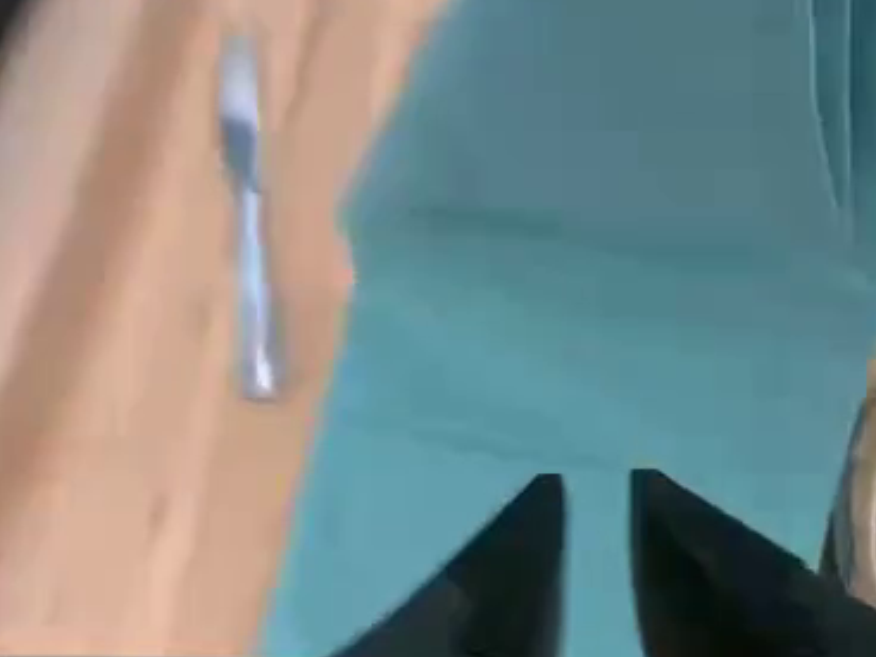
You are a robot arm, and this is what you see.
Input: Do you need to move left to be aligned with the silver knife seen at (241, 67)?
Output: Yes
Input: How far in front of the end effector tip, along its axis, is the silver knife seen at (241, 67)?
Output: 327 millimeters
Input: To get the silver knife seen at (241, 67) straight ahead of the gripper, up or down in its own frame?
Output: Up
